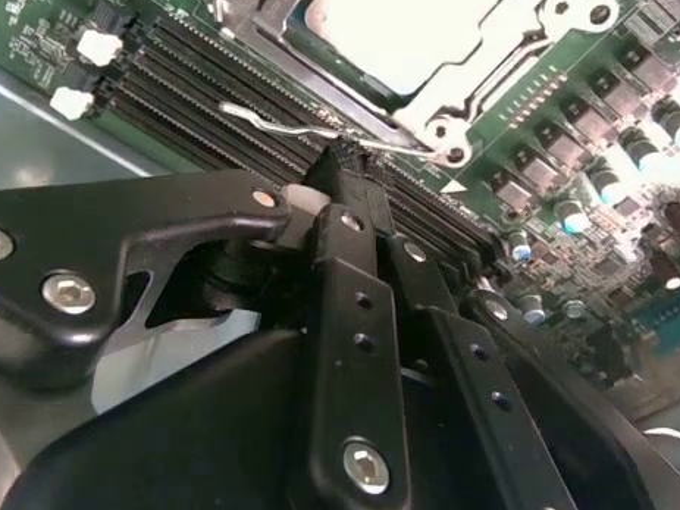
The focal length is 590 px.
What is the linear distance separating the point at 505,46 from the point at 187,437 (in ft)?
0.447

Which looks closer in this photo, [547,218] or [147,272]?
[147,272]

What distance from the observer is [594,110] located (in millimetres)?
170

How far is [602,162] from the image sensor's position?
0.615 feet

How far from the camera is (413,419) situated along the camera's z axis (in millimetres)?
85

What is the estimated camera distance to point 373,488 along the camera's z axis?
0.206 feet

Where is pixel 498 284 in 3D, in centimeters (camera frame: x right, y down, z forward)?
(5.4, 1.0, 20.3)

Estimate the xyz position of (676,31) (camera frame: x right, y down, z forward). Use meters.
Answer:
(0.093, -0.062, 0.161)

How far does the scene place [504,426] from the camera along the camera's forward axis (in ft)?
0.264

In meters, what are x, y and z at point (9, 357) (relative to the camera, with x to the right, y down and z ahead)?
(-0.038, 0.012, 0.065)

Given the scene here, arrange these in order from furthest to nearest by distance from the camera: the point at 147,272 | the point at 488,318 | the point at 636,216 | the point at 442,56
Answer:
the point at 636,216, the point at 442,56, the point at 488,318, the point at 147,272

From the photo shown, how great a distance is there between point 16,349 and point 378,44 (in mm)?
124

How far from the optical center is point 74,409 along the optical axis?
0.068 metres

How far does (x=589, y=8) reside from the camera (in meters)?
0.155

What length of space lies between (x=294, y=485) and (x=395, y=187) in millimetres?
138

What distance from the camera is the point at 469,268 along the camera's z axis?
210 mm

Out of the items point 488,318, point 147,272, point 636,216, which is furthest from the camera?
point 636,216

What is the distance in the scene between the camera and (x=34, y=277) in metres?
0.068

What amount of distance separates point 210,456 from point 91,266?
2.9 centimetres

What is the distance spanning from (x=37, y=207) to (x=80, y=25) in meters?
0.109

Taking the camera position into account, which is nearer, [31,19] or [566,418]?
[566,418]

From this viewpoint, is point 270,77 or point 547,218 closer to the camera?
point 270,77

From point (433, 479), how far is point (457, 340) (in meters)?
0.025
